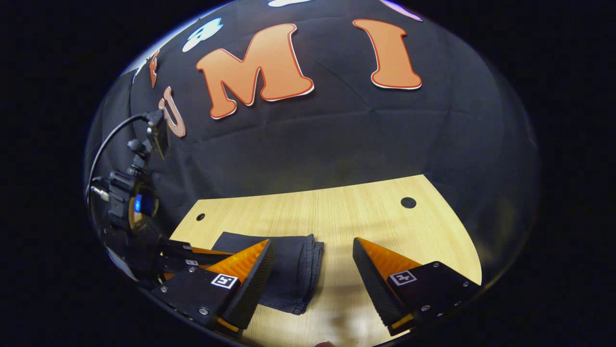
Question: I want to know how far the point at (264,101) is from the camera.
Answer: 397mm.

Question: depth of the point at (417,146)
Answer: 438mm.

Question: Is the point at (381,76) less than 200mm out from the lens? (yes/no)
Answer: No.

